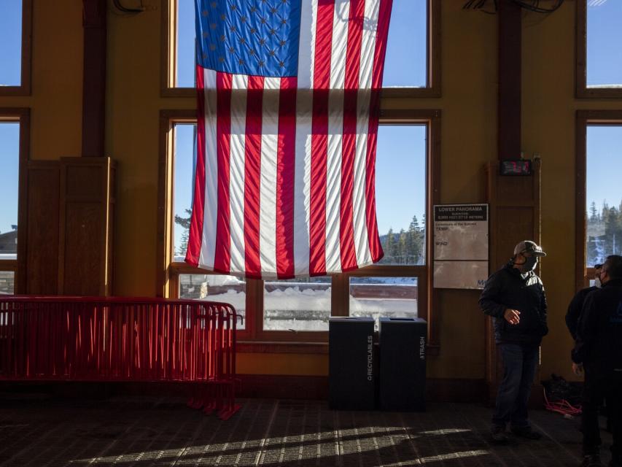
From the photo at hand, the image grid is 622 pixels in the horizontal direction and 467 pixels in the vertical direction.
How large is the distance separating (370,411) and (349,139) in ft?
10.6

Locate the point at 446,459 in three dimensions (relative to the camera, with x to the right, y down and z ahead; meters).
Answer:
(1.17, 1.95, 5.21)

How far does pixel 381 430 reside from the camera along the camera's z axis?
6088 millimetres

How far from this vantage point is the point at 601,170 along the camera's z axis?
7.56 m

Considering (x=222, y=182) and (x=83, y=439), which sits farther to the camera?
(x=222, y=182)

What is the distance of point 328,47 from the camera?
24.2 ft

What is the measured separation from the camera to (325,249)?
7.28 metres

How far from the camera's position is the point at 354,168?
7350 millimetres

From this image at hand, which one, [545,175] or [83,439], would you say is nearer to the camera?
[83,439]

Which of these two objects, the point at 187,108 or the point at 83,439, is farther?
the point at 187,108

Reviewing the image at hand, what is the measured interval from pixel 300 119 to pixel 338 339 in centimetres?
270

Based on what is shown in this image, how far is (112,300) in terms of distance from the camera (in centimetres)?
653

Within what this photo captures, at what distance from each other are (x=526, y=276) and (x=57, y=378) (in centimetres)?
501

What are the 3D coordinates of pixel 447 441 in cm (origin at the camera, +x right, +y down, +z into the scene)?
(129, 197, 571)

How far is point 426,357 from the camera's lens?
23.7ft

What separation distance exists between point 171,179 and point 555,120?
4.81 m

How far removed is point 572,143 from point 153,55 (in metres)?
5.29

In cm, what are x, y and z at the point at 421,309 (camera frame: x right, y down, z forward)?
(138, 94, 755)

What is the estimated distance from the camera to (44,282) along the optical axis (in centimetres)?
735

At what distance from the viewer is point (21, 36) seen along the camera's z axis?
7.64 metres

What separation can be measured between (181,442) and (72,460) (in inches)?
38.2
